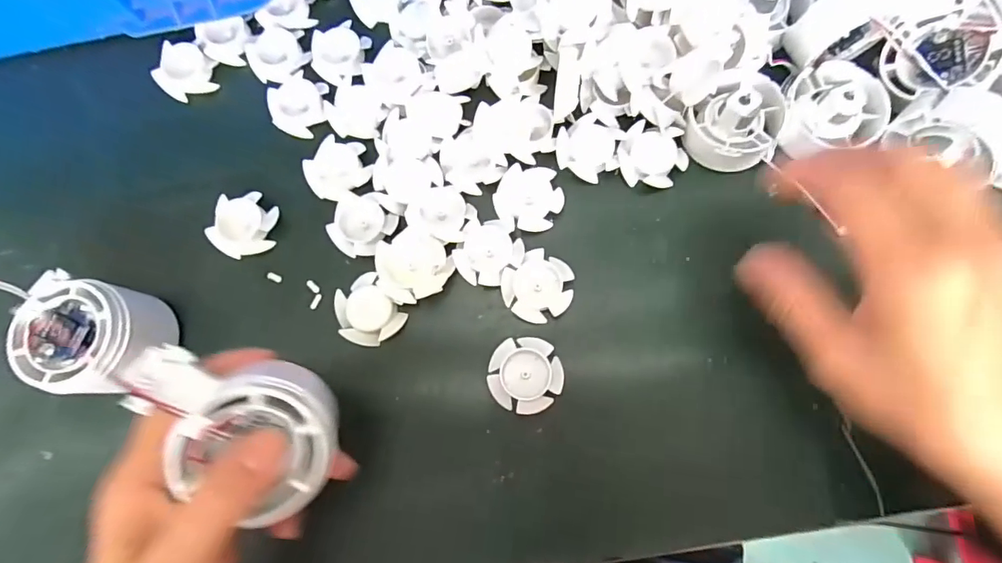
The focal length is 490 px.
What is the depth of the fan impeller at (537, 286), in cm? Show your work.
Edges: (537, 248), (537, 324)
Actual size ≈ 4.5 cm
Size in the image = 324 − 248 = 76 px
Distance = focal length × actual size ÷ size in the image = 490 × 4.5 ÷ 76 = 29.0 cm
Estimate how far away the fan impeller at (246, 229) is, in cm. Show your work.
Edges: (205, 228), (273, 228)
Actual size ≈ 4.2 cm
Size in the image = 273 − 205 = 68 px
Distance = focal length × actual size ÷ size in the image = 490 × 4.2 ÷ 68 = 30.3 cm
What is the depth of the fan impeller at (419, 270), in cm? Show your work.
Edges: (378, 284), (444, 247)
Actual size ≈ 4.4 cm
Size in the image = √((444 − 378)² + (284 − 247)²) = 76 px
Distance = focal length × actual size ÷ size in the image = 490 × 4.4 ÷ 76 = 28.4 cm
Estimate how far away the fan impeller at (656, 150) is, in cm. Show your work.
Edges: (616, 155), (687, 155)
Actual size ≈ 4.3 cm
Size in the image = 687 − 616 = 71 px
Distance = focal length × actual size ÷ size in the image = 490 × 4.3 ÷ 71 = 29.7 cm
